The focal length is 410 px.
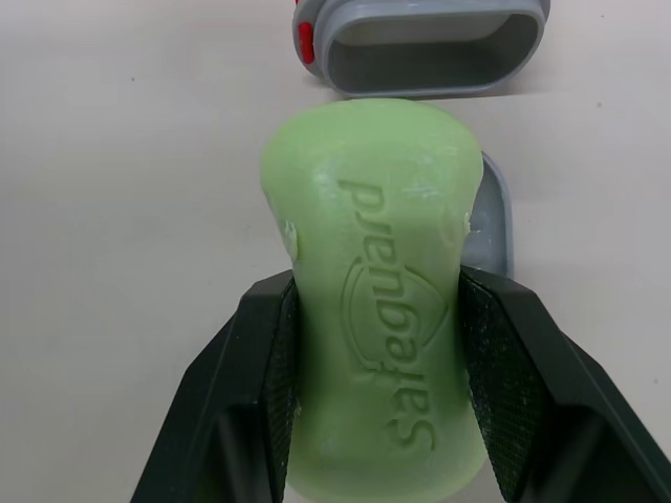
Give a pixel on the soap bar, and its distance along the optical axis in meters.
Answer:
(377, 314), 0.078 meters

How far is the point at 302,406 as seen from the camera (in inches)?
3.24

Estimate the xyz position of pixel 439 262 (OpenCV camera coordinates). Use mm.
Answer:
(20, 2, 80)

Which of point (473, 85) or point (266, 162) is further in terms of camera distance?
point (473, 85)

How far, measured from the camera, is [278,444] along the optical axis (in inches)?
2.58

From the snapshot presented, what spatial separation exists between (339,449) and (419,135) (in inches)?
2.52

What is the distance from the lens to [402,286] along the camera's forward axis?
0.255 ft

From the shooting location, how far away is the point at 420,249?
78 mm

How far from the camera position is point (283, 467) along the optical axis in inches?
2.69

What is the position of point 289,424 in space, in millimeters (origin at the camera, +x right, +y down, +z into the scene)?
(-9, 33, 76)

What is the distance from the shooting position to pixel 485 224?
0.371 ft

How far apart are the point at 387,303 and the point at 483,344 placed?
0.063 ft

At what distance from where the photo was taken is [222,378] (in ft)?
0.201

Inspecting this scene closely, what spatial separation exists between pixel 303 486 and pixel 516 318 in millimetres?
54

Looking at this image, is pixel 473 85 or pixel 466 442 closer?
pixel 466 442

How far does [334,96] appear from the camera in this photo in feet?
0.457

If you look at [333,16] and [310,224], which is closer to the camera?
[310,224]
